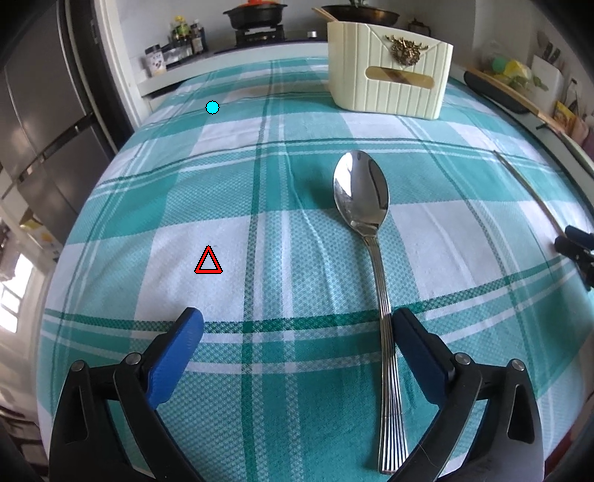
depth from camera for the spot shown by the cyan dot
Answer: 11.8 in
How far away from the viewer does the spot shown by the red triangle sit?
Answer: 5.4 in
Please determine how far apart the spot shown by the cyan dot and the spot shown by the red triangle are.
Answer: 11.5 in
